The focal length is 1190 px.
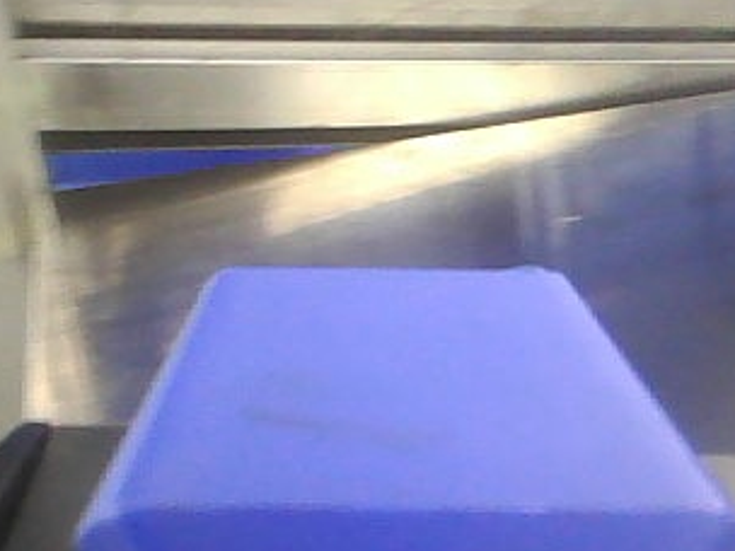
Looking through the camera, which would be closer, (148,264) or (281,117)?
(148,264)

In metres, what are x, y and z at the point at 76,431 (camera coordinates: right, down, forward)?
(-0.029, 0.015, 0.119)

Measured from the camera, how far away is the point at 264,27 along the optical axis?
0.665m

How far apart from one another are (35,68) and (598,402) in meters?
0.553

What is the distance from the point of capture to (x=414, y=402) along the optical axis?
9.1 centimetres

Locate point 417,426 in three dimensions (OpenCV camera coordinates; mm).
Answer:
(4, 11, 86)

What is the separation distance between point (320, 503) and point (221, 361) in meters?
0.025

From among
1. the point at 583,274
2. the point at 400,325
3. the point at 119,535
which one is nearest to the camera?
the point at 119,535

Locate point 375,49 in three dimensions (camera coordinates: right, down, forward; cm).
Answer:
(0.5, -12.6, 66.4)

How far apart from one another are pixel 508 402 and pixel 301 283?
0.036 metres

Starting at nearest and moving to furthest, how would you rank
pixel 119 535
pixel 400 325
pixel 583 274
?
pixel 119 535 → pixel 400 325 → pixel 583 274

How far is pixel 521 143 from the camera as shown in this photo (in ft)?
2.171

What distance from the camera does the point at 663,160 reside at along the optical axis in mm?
640

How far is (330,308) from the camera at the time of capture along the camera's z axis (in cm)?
11.4

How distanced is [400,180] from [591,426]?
547 millimetres

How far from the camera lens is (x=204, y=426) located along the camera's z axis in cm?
8.4

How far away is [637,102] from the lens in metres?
0.704

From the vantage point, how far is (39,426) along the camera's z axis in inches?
4.51

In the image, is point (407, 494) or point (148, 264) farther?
point (148, 264)

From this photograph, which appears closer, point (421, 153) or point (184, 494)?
point (184, 494)

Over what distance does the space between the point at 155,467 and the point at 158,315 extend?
1.504 ft

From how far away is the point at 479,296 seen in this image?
0.376ft

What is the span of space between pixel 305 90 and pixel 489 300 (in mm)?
545
